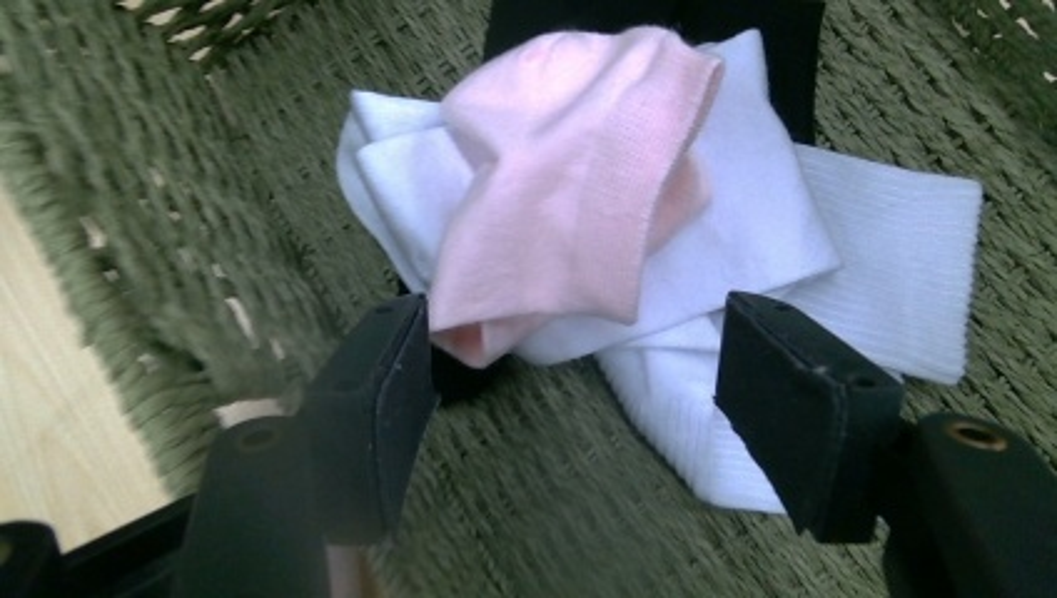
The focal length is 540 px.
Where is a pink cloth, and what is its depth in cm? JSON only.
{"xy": [574, 118], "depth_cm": 13.3}
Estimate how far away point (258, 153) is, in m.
0.215
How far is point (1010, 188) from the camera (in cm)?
18.6
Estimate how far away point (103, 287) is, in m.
0.097
